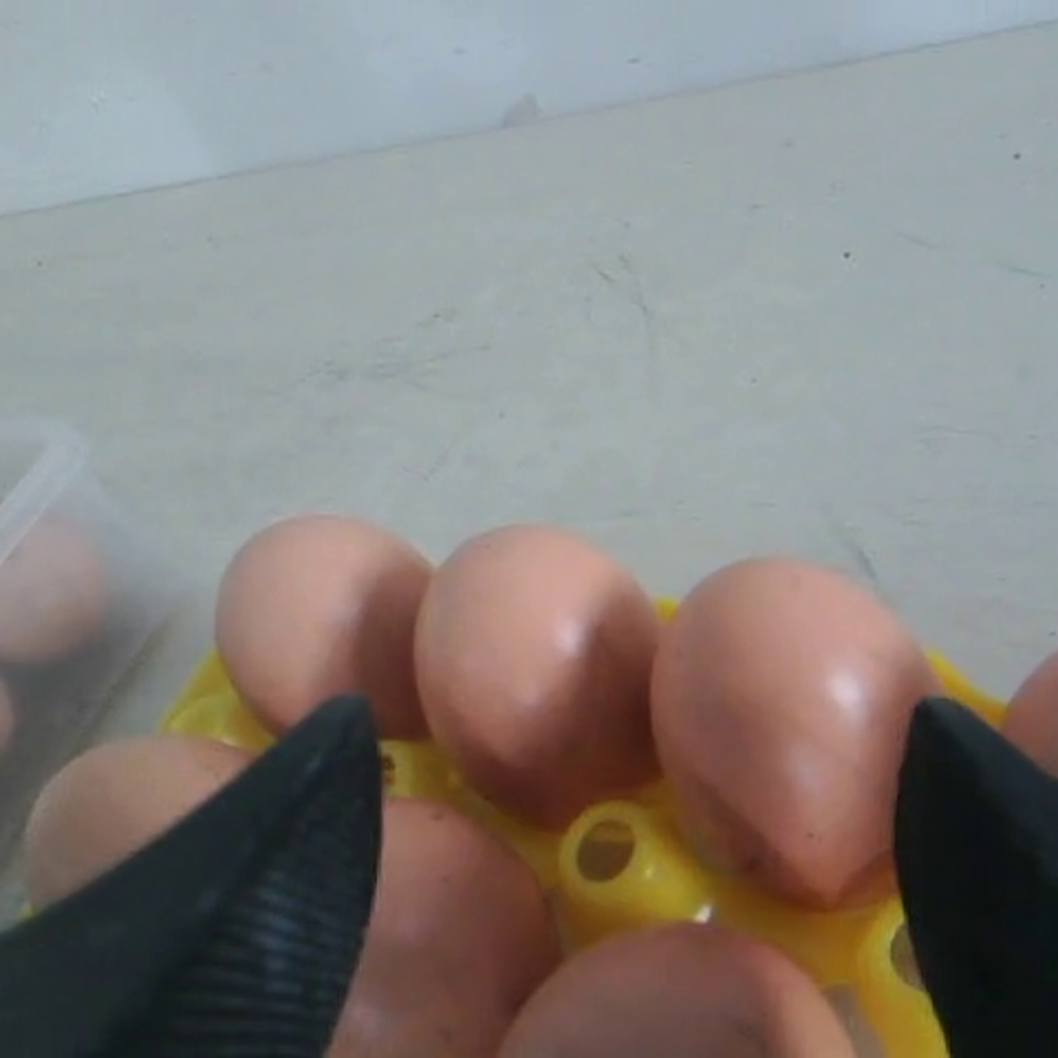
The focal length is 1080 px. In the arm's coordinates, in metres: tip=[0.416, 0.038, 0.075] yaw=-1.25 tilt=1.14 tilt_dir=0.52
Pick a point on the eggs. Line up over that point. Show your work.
Eggs: at (785, 728)
Going straight down, the gripper lands at: (760, 914)
Offset right in the image ~ 0.011 m
Offset up in the image ~ 0.015 m
Image right, in the arm's axes = (cos(yaw), sin(yaw)) = (cos(-1.25), sin(-1.25)) = (0.315, -0.949)
Image up, in the arm's axes = (-sin(yaw), cos(yaw)) = (0.949, 0.315)
Move = offset right * image right + offset up * image up = 0.011 * (0.315, -0.949) + 0.015 * (0.949, 0.315) = (0.018, -0.006) m
New position = tip + move = (0.416, 0.038) + (0.018, -0.006) = (0.434, 0.032) m
Length of the move = sqrt(0.018**2 + (-0.006)**2) = 0.019 m
Lined up to begin with (within 0.02 m)? 0.019 < 0.02, so yes
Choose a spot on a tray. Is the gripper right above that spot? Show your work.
Tray: at (609, 847)
Going straight down, the gripper lands at: (760, 914)
Offset right in the image ~ -0.022 m
Offset up in the image ~ 0.013 m
Image right, in the arm's axes = (cos(yaw), sin(yaw)) = (cos(-1.25), sin(-1.25)) = (0.315, -0.949)
Image up, in the arm's axes = (-sin(yaw), cos(yaw)) = (0.949, 0.315)
Move = offset right * image right + offset up * image up = -0.022 * (0.315, -0.949) + 0.013 * (0.949, 0.315) = (0.005, 0.025) m
New position = tip + move = (0.416, 0.038) + (0.005, 0.025) = (0.421, 0.063) m
Length of the move = sqrt(0.005**2 + 0.025**2) = 0.025 m
Lined up (within 0.02 m)? 0.025 >= 0.02, so no
